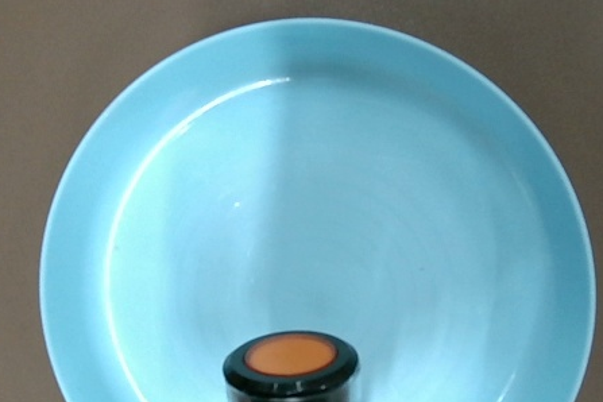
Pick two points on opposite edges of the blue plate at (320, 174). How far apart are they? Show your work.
Real size ≈ 18.2 cm
Edges: (43, 242), (593, 270)
Size in pixels = √((593 - 43)² + (270 - 242)²) = 551 px
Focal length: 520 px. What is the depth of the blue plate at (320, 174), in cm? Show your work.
Depth = focal length · real size / size in pixels = 520 · 18.2 / 551 = 17.2 cm
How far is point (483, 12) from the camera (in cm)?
17.4
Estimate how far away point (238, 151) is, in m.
0.179
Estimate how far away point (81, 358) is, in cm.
18.9
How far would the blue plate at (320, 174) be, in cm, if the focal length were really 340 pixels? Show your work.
Depth = focal length · real size / size in pixels = 340 · 18.2 / 551 = 11.2 cm
